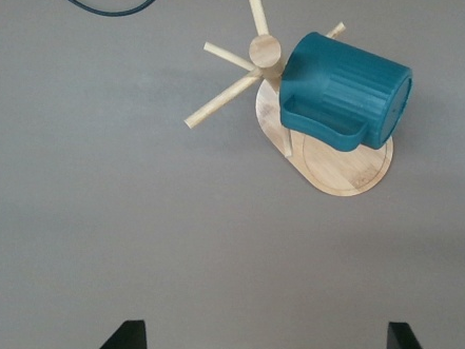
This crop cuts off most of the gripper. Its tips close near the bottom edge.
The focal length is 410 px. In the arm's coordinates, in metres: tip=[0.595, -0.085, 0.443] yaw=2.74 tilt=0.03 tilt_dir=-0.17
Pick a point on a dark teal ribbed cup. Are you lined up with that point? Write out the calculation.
Dark teal ribbed cup: at (344, 95)
Spot straight below the gripper: (294, 205)
Gap right in the image ≈ 0.050 m
Gap up in the image ≈ 0.125 m
Image right, in the arm's axes = (cos(yaw), sin(yaw)) = (cos(2.74), sin(2.74)) = (-0.920, 0.391)
Image up, in the arm's axes = (-sin(yaw), cos(yaw)) = (-0.391, -0.920)
Move = gap right × image right + gap up × image up = 0.050 × (-0.920, 0.391) + 0.125 × (-0.391, -0.920) = (-0.095, -0.095) m
Target = tip + move = (0.595, -0.085) + (-0.095, -0.095) = (0.500, -0.180) m
Distance to move = √((-0.095)² + (-0.095)²) = 0.134 m
Lined up (within 0.02 m)? 0.134 ≥ 0.02, so no
